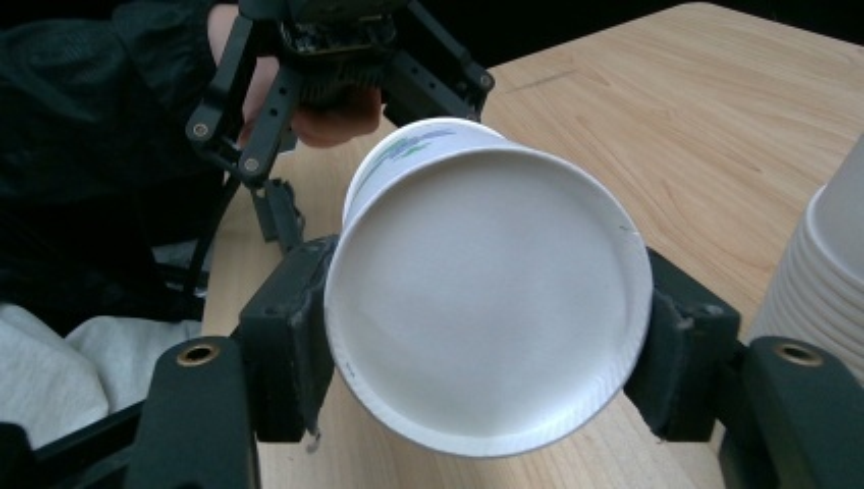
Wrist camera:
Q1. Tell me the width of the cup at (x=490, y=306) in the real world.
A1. ~2.1 inches

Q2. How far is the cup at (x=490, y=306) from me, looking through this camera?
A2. ~2.9 inches

